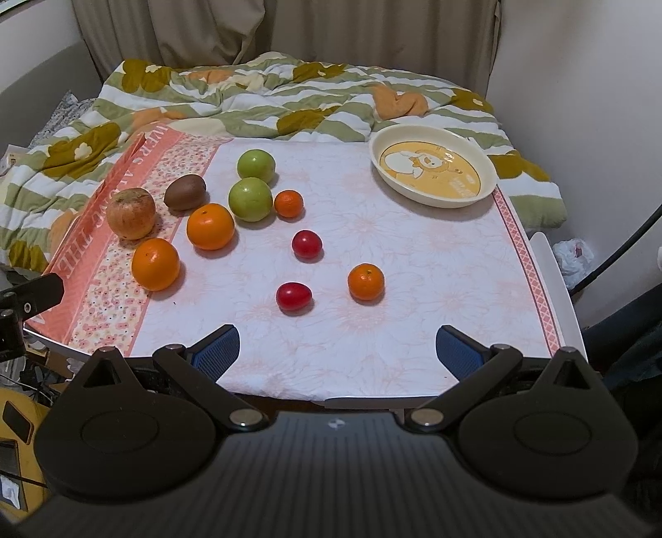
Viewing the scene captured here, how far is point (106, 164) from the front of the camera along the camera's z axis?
2.482ft

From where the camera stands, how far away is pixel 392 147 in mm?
488

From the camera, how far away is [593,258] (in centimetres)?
66.7

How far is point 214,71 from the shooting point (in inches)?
41.53

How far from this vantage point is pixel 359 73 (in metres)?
1.138

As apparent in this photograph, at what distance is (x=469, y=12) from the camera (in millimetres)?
1039

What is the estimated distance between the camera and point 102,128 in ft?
2.675

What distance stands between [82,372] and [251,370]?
0.727 ft

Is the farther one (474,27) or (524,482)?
(474,27)

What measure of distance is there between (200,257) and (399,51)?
58.38 inches

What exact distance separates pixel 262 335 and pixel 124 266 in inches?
8.54

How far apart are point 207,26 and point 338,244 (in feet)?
4.693

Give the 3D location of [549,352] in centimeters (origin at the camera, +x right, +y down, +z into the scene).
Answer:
(24.3, 11.0, 27.6)

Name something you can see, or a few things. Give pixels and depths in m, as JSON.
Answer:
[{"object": "kiwi", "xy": [185, 191], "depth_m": 0.375}, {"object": "empty cream plate", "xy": [432, 171], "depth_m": 0.458}, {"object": "red-yellow apple", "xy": [131, 213], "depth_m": 0.322}, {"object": "white wall", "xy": [579, 104], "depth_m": 0.650}, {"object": "cloth-covered table", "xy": [414, 265], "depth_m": 0.353}]

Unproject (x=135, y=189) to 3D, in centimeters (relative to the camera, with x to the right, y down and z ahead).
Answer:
(-26.8, -8.9, 34.8)

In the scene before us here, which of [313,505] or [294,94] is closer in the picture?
[313,505]

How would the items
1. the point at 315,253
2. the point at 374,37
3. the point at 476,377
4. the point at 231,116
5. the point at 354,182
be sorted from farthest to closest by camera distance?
the point at 374,37 → the point at 231,116 → the point at 354,182 → the point at 315,253 → the point at 476,377

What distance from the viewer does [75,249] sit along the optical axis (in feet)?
1.058
